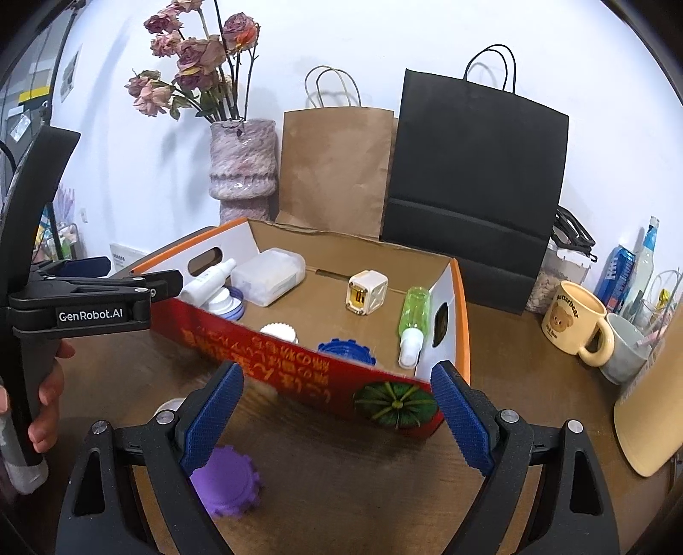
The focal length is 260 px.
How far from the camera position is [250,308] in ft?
0.99

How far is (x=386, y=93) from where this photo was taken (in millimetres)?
356

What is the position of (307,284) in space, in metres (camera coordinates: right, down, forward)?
(-0.043, -0.007, 0.365)

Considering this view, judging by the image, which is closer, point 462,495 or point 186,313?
point 462,495

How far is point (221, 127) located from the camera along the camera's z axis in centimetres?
34.7

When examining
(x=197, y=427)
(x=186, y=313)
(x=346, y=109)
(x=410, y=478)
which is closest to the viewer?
(x=197, y=427)

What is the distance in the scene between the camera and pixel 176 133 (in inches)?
20.12

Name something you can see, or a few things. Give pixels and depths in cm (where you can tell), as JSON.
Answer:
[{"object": "open cardboard box", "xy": [299, 376], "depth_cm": 17.8}, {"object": "purple gear-shaped lid", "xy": [226, 483], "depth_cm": 11.7}, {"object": "yellow bear mug", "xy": [574, 318]}, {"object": "green spray bottle", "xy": [412, 320], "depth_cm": 26.7}, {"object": "blue gear-shaped lid", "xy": [344, 348], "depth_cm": 23.1}, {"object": "cream charger cube", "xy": [368, 293], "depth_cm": 29.4}]

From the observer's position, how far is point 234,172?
38.5cm

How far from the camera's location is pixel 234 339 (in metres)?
0.18

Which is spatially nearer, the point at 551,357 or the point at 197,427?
the point at 197,427

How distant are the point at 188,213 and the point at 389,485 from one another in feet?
2.42

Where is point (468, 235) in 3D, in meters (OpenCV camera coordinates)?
(0.183, -0.076, 0.328)

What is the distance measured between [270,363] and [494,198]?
1.099 ft

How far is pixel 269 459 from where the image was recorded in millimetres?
152

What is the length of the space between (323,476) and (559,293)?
0.38m

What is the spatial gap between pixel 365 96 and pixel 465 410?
48.3 cm

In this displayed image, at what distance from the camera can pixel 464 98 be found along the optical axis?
0.818ft
